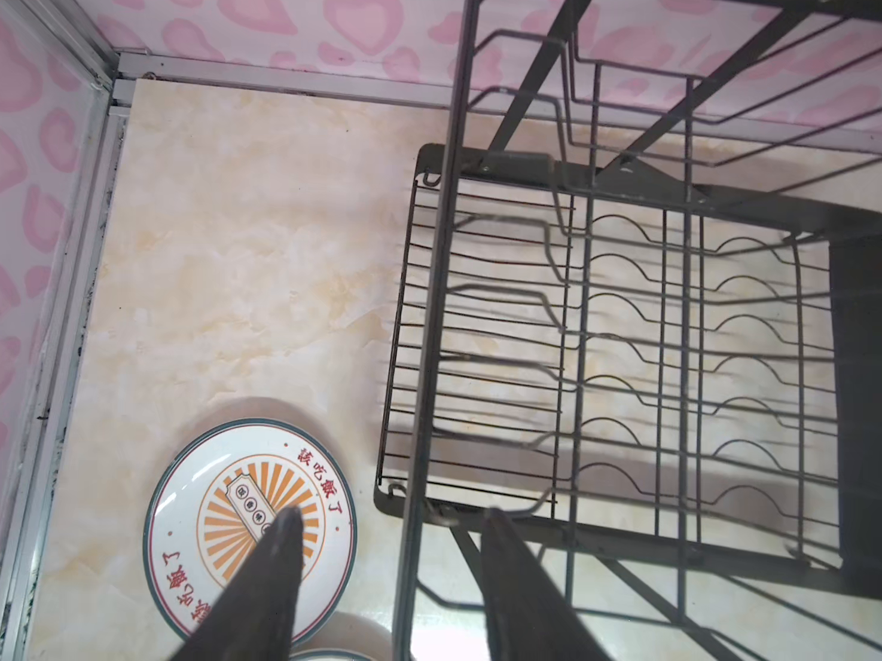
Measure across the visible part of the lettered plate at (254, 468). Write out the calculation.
Actual size ~ 17.8 cm
Edges: (145, 523), (355, 534)
Size in the image = sqrt((355 - 145)**2 + (534 - 523)**2) = 210 px
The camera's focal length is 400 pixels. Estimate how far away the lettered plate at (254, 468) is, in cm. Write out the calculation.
Distance from the camera = focal length * actual size / size in the image = 400 * 17.8 / 210 = 33.9 cm
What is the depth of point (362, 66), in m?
0.423
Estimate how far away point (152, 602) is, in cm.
34.5
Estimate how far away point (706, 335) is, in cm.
38.4
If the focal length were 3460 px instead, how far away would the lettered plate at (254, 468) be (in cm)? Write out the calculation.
Distance from the camera = focal length * actual size / size in the image = 3460 * 17.8 / 210 = 293.3 cm
